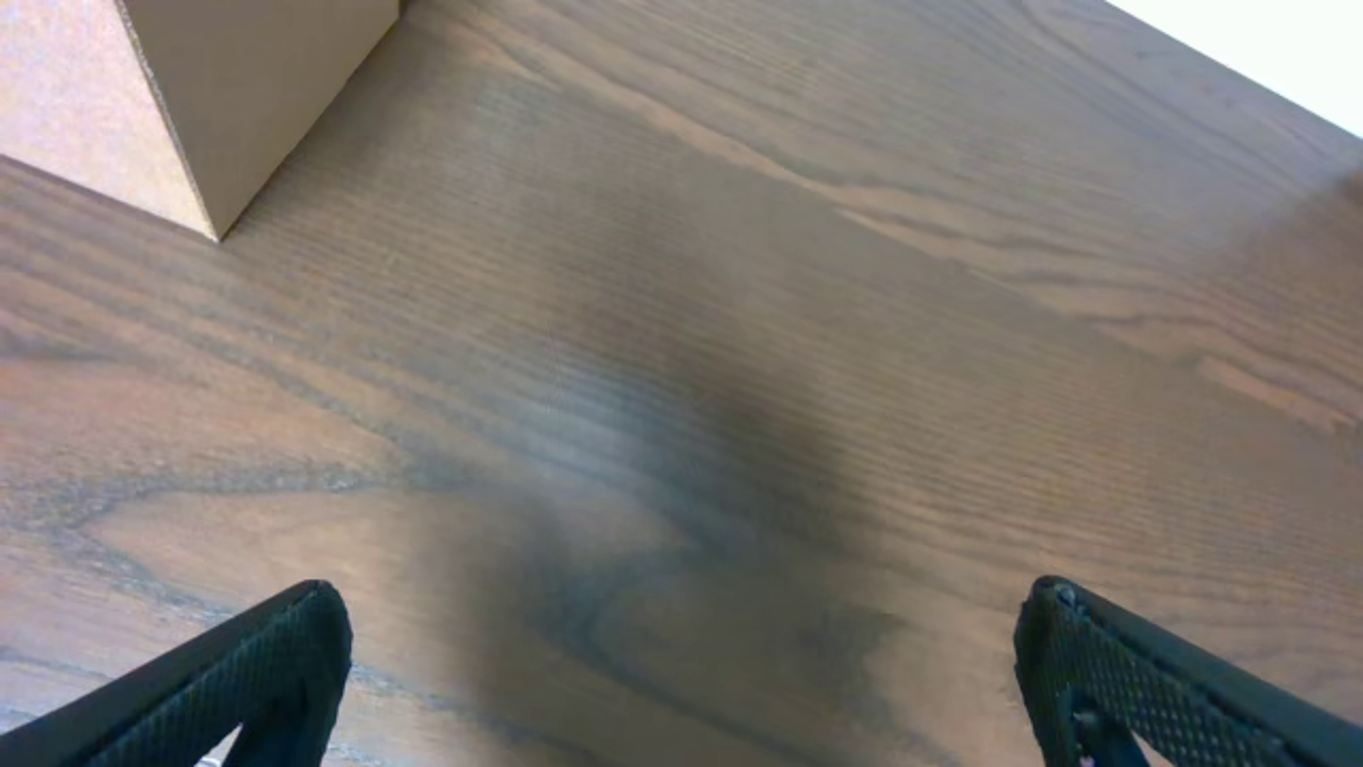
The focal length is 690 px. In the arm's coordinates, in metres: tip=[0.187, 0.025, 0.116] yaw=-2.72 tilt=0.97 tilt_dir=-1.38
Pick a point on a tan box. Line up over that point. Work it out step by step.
Tan box: at (167, 92)
Going straight down, the gripper lands at: (535, 700)
Offset right in the picture ≈ -0.121 m
Offset up in the picture ≈ 0.135 m
Picture right, in the arm's axes = (cos(yaw), sin(yaw)) = (cos(-2.72), sin(-2.72)) = (-0.912, -0.409)
Picture up, in the arm's axes = (-sin(yaw), cos(yaw)) = (0.409, -0.912)
Move = offset right × picture right + offset up × picture up = -0.121 × (-0.912, -0.409) + 0.135 × (0.409, -0.912) = (0.166, -0.074) m
Goal = tip + move = (0.187, 0.025) + (0.166, -0.074) = (0.353, -0.049) m
Length of the move = √(0.166² + (-0.074)²) = 0.182 m
Lined up before the move (within 0.02 m)? 0.182 ≥ 0.02, so no
